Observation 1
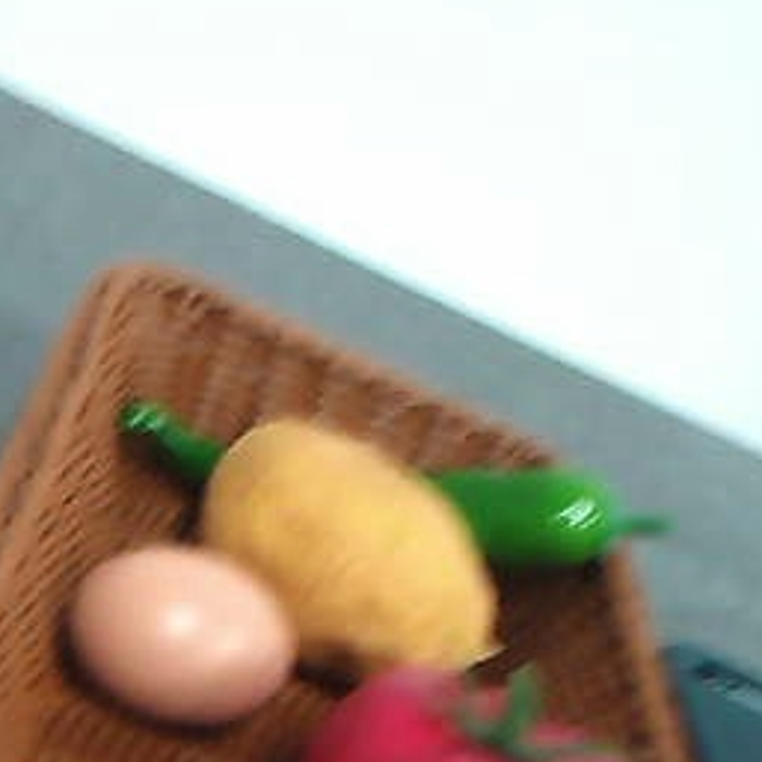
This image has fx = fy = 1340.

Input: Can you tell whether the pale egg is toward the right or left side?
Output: left
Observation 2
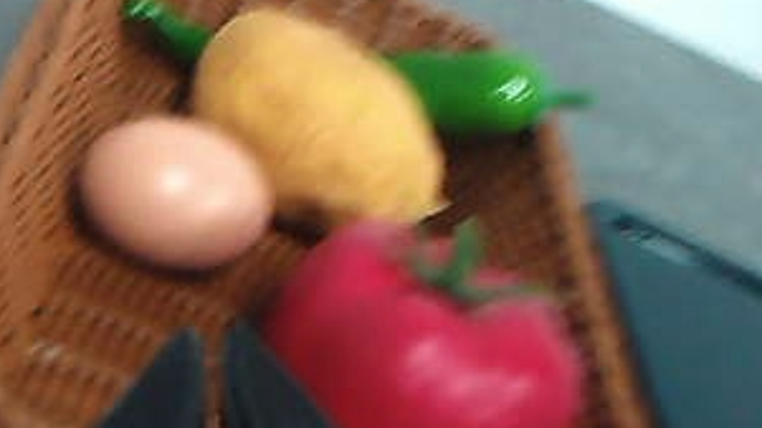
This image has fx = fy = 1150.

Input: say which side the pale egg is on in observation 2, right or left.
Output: left
